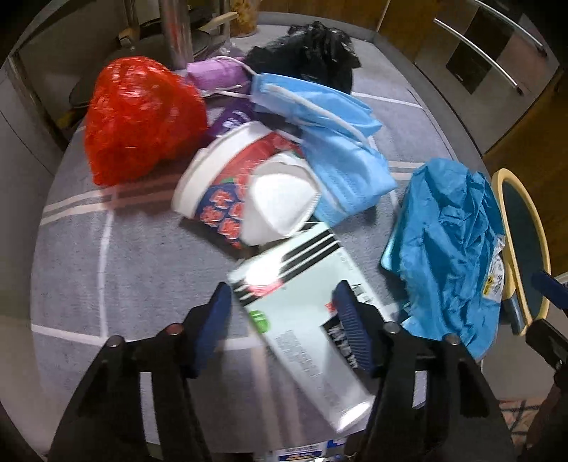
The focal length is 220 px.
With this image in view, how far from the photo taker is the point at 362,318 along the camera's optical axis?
83 mm

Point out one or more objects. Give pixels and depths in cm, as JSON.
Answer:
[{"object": "grey cloth", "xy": [124, 249], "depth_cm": 13.5}, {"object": "white box", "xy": [302, 320], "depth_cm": 11.4}]

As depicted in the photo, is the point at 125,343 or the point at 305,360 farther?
the point at 305,360

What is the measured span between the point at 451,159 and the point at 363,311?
263mm

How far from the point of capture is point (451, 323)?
101 millimetres

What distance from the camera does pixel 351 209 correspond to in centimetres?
13.9

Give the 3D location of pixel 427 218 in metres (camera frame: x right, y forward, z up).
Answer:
(0.102, 0.128, 0.010)

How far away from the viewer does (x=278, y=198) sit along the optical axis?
0.128m

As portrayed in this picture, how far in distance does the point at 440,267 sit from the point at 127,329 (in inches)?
8.62

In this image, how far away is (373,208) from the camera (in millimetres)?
170

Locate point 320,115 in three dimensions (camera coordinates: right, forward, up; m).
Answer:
(0.025, 0.121, 0.074)

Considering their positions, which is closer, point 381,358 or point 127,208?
point 381,358

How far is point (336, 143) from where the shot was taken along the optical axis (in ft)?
0.437

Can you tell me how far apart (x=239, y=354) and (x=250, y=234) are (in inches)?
2.98

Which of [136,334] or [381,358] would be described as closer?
[381,358]

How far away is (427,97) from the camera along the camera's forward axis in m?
0.655

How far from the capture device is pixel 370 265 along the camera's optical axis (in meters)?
0.152

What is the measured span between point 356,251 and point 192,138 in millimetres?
147
